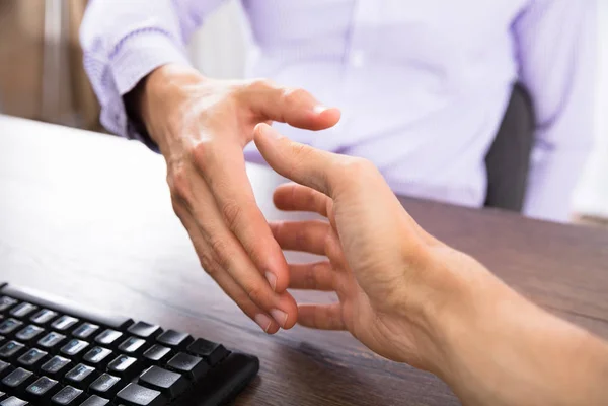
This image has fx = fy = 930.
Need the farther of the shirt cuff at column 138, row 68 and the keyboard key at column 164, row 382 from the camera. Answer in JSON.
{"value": "shirt cuff"}
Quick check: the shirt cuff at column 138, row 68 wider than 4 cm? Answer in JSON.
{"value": true}
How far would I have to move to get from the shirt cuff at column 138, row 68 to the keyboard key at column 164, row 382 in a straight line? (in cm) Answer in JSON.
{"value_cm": 29.6}
